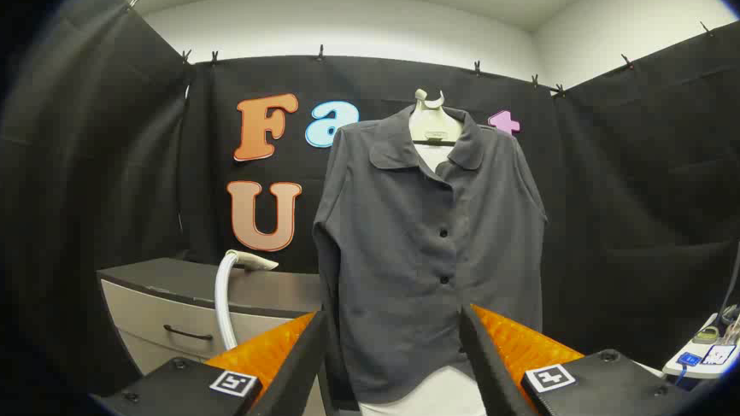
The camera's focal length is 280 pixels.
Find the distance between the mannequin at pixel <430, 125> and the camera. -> about 566 mm
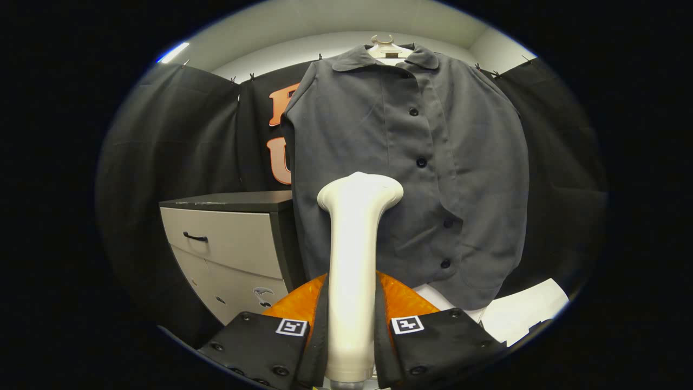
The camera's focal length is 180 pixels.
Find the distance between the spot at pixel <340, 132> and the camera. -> about 269 mm
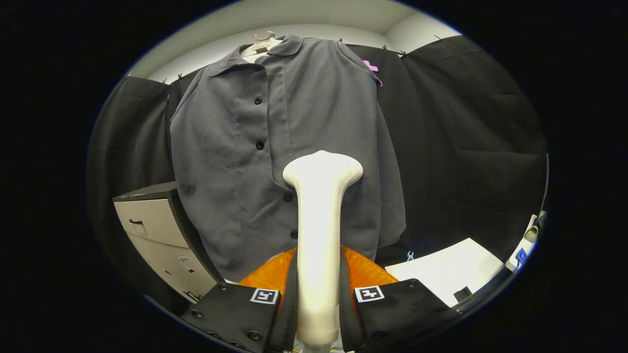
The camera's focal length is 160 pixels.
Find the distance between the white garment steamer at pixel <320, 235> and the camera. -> about 121 mm
